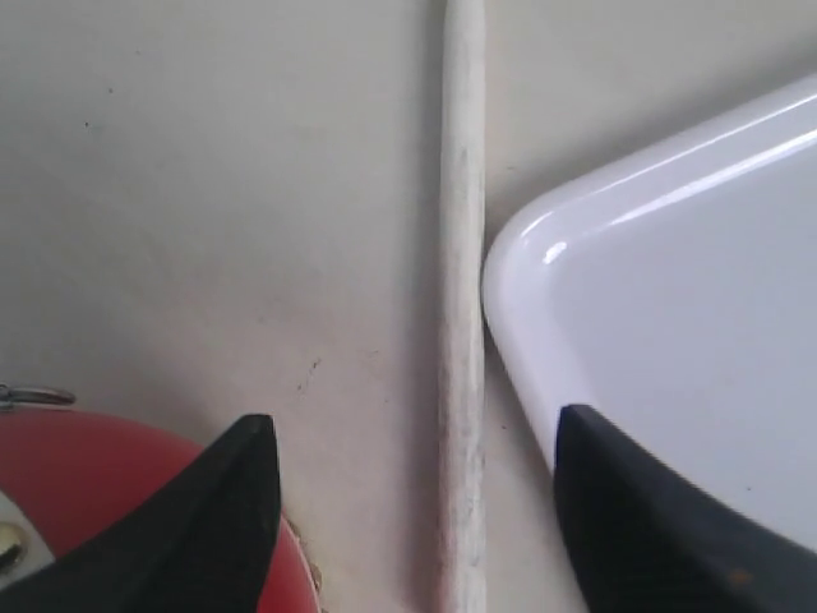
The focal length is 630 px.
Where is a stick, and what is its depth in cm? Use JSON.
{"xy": [461, 321], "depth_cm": 18.4}
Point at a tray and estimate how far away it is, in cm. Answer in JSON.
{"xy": [664, 321], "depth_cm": 17.9}
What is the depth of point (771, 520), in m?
0.163
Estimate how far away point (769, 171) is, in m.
0.183
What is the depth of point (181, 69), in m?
0.246
